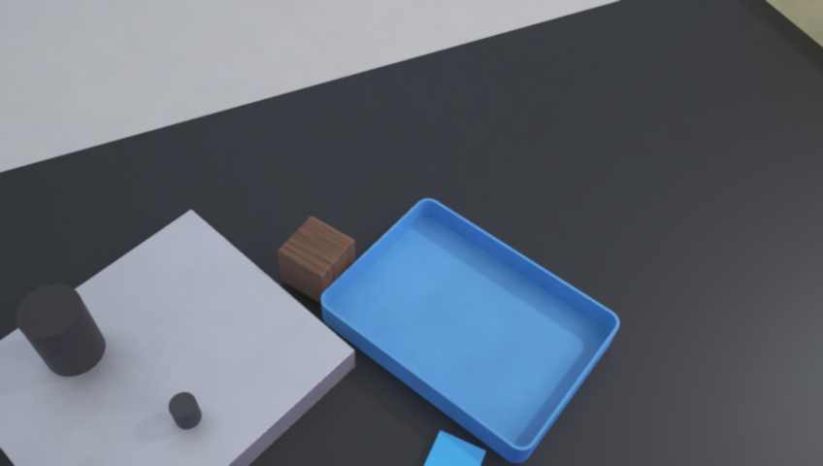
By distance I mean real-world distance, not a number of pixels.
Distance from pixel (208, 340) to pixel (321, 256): 8.6 centimeters
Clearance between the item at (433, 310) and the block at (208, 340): 0.9 centimeters
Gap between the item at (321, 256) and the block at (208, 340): 1.1 centimeters
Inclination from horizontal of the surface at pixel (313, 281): 90 degrees
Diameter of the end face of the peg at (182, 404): 1.5 centimeters
